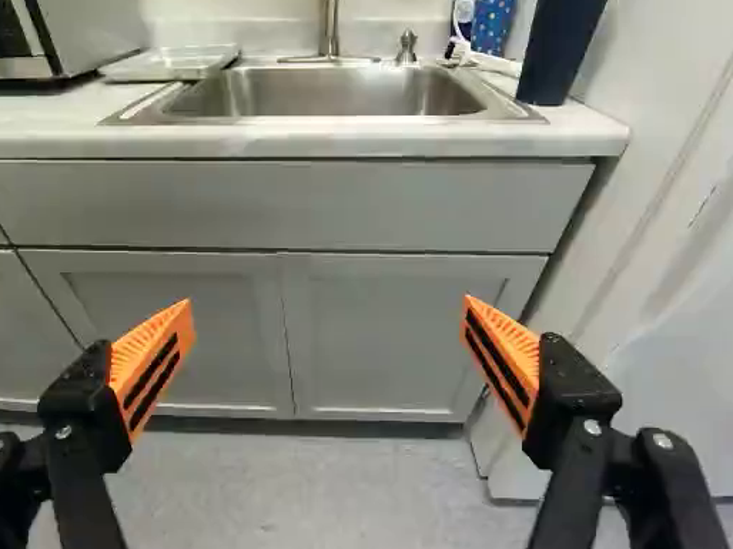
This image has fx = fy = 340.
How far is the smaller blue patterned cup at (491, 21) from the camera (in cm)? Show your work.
Real size ≈ 8.4 cm
Edges: (474, 19), (512, 25)
Apparent size = √((512 − 474)² + (25 − 19)²) = 38 px
Distance = focal length × real size ÷ apparent size = 340 × 8.4 ÷ 38 = 75.2 cm
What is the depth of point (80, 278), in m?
0.613
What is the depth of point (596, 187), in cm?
49.8
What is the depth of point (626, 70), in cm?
44.7
